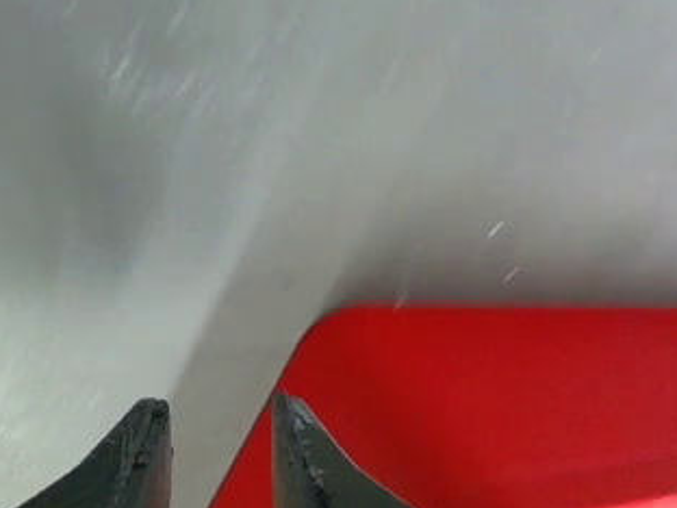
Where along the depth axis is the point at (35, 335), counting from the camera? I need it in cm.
16
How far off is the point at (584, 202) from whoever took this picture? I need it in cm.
22
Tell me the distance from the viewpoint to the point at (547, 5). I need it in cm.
17
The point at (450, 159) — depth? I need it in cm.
19
